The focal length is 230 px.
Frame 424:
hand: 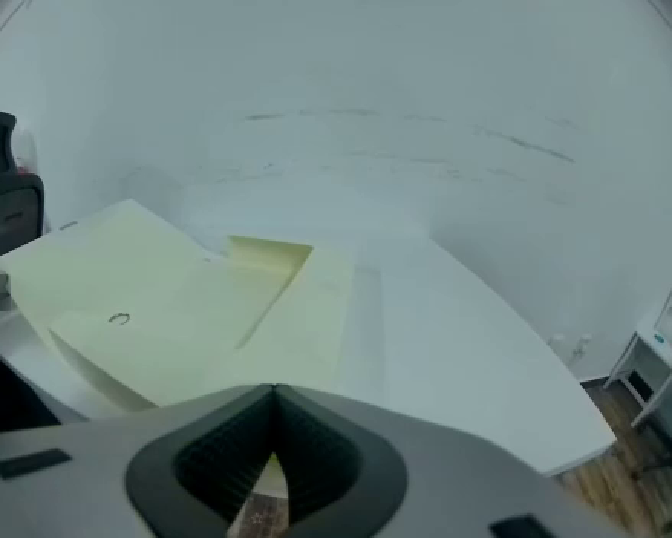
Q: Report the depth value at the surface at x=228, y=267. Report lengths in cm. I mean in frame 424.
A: 37.5 centimetres.
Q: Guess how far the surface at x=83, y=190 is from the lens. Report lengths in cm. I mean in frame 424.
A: 54.0 centimetres.
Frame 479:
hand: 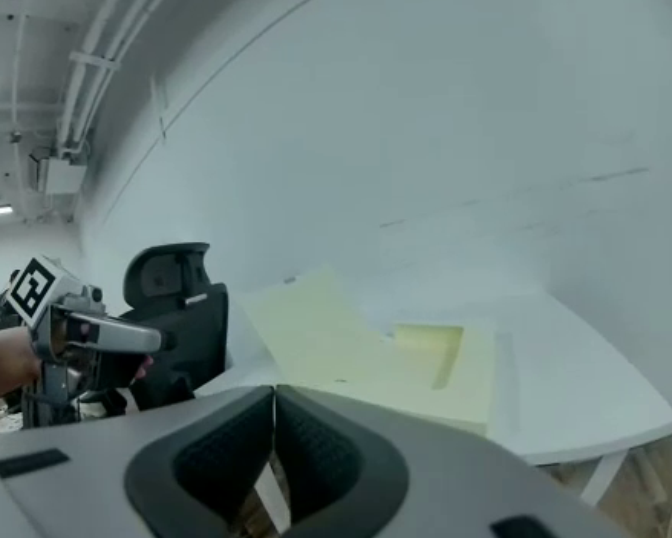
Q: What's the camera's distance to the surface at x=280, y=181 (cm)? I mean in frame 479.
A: 95.6 centimetres.
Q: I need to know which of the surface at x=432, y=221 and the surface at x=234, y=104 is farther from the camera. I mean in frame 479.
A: The surface at x=234, y=104.
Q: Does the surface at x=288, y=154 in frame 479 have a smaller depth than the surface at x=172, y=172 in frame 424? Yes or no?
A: No.
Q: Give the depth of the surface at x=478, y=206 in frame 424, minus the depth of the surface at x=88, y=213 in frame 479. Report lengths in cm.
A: -158.0 centimetres.
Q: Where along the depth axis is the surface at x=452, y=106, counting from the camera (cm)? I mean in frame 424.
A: 53.6 centimetres.
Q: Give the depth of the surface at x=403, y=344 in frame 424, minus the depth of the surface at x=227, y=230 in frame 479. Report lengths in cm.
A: -87.8 centimetres.
